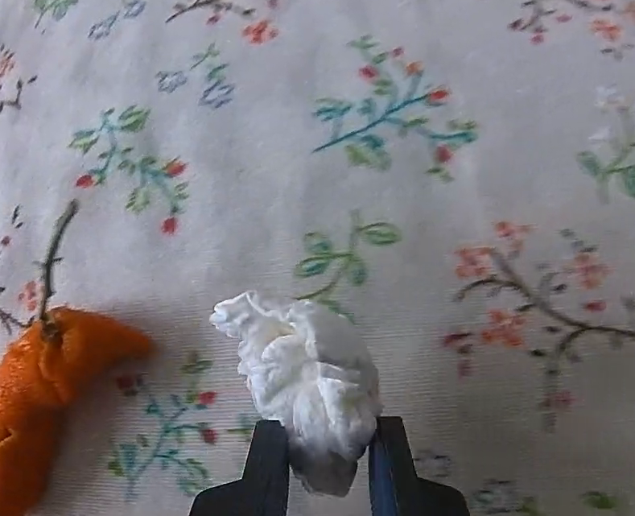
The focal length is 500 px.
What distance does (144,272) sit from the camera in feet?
0.467

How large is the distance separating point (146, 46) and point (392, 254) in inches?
4.18

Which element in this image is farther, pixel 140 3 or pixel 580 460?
pixel 140 3

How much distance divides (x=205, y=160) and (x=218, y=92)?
23 millimetres

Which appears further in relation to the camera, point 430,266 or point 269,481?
point 430,266

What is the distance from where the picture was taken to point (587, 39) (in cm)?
14.9

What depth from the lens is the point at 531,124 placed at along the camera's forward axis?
0.142m

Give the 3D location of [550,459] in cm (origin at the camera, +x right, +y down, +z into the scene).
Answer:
(5.4, 4.7, 11.5)

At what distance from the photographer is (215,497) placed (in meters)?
0.086

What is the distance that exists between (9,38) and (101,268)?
11.1 cm

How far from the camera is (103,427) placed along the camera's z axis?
130 millimetres

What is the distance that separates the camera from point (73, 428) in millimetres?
130

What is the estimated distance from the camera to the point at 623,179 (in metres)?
0.134

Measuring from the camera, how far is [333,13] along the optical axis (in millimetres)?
161

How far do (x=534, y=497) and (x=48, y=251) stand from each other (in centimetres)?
14.5

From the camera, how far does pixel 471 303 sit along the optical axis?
0.423 feet

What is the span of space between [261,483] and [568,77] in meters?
0.137

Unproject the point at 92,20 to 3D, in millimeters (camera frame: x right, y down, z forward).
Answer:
(-80, -85, 173)

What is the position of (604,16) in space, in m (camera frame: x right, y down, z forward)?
(0.094, -0.080, 0.152)

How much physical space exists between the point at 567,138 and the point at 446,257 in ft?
0.166

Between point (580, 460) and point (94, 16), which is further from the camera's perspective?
point (94, 16)
